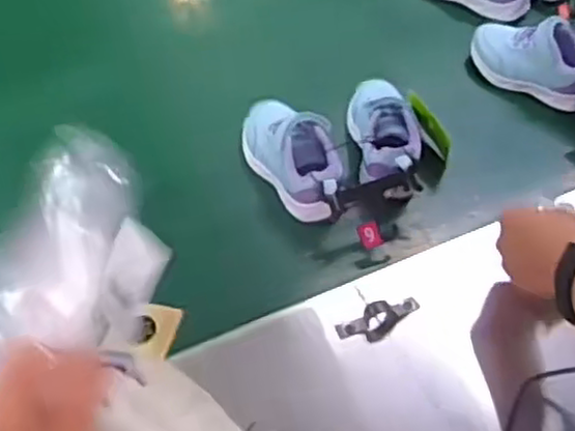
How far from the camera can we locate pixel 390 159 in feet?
2.37

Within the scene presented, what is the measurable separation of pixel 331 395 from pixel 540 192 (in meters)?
0.42

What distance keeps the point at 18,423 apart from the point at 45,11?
1048mm

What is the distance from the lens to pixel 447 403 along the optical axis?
0.58 m

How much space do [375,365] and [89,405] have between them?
0.33 metres

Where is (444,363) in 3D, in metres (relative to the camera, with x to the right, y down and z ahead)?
(0.133, 0.124, 0.602)

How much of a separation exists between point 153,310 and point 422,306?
0.26 m

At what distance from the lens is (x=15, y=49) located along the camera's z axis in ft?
4.09

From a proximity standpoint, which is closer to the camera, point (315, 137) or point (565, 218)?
point (565, 218)

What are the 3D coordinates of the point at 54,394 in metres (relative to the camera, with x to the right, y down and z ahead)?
(-0.099, 0.077, 0.314)

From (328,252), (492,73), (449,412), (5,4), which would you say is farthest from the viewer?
(5,4)

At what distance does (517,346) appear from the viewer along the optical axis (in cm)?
68.1

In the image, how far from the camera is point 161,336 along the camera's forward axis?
1.624 feet

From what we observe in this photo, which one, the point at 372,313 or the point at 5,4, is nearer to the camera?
the point at 372,313

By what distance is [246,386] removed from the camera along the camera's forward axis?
0.62m

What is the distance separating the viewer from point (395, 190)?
720 millimetres

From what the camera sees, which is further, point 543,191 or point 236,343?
point 543,191

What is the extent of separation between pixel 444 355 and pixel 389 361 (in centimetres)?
4.7

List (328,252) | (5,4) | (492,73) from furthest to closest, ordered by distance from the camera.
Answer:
(5,4), (492,73), (328,252)

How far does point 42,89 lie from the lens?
1261 millimetres

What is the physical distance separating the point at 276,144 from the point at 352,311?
18.9 centimetres

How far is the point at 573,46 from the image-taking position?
82.9 cm

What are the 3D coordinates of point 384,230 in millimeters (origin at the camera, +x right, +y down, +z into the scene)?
(95, 15, 706)
